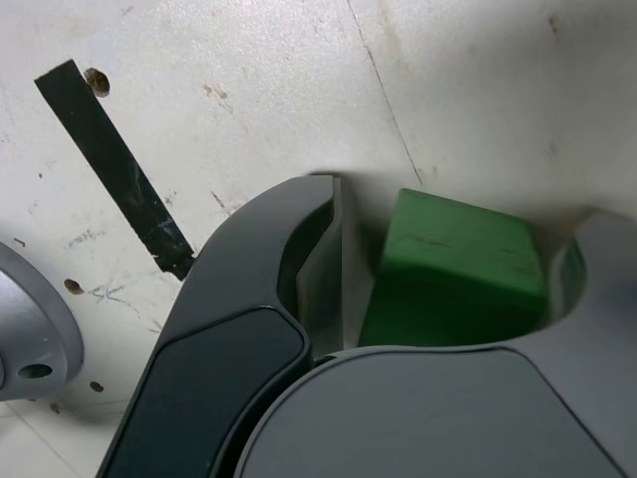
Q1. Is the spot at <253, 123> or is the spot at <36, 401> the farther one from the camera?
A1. The spot at <36, 401> is the more distant one.

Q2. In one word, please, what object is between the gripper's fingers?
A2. Cube

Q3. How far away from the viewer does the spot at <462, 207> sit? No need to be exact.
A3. 5 in from the camera.

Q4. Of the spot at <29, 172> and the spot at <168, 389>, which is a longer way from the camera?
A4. The spot at <29, 172> is deeper.

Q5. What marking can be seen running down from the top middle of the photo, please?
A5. A thin dark line

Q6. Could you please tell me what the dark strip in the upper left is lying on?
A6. The dark strip is on a white, scuffed surface.

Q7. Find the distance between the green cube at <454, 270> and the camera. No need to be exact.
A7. The green cube at <454, 270> sits about 4 in away.

